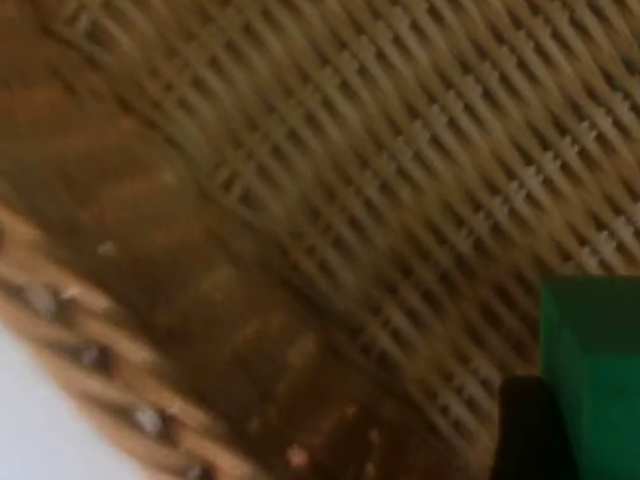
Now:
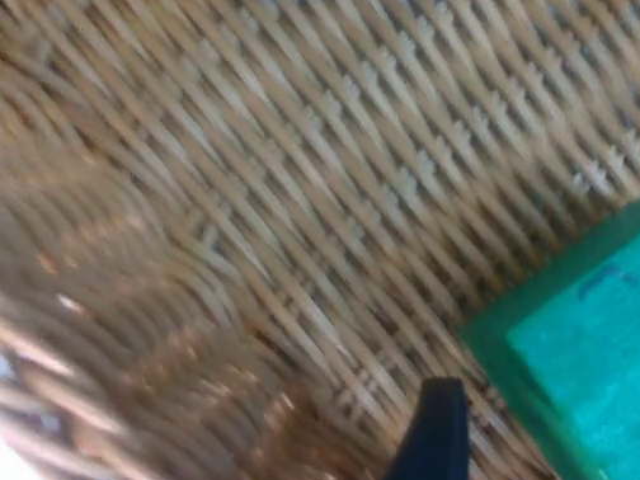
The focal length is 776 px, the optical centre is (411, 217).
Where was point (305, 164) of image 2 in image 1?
[323, 122]
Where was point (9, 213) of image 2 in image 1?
[55, 173]
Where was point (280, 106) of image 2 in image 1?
[298, 67]
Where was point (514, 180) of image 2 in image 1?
[521, 132]
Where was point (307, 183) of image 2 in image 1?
[326, 139]
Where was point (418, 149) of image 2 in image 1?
[428, 104]
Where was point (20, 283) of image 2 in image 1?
[67, 234]
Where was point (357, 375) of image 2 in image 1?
[376, 315]
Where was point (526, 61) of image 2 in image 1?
[531, 17]
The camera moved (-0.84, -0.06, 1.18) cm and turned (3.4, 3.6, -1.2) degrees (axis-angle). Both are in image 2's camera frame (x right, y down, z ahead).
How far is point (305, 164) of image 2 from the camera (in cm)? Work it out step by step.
Match in image 1: (323, 122)
Lens distortion: small
Without the rotation = (323, 122) rotated by (-3.4, -3.6, 1.2) degrees = (275, 165)
Shift in x = 275 − 305 = -30 px
Pixels from centre = 275 − 411 = -136 px
Depth = (focal length × move right − pixels from centre × move ahead) / shift = (776 × (-0.84) − (-136) × 1.18) / (-30) = (-651.84 − (-160.48)) / (-30) = -491.36 / (-30) = 16.4 cm
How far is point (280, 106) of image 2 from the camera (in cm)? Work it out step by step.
Match in image 1: (298, 67)
Lens distortion: small
Without the rotation = (298, 67) rotated by (-3.4, -3.6, 1.2) degrees = (252, 110)
Shift in x = 252 − 280 = -28 px
Pixels from centre = 252 − 411 = -159 px
Depth = (focal length × move right − pixels from centre × move ahead) / shift = (776 × (-0.84) − (-159) × 1.18) / (-28) = (-651.84 − (-187.62)) / (-28) = -464.22 / (-28) = 16.6 cm
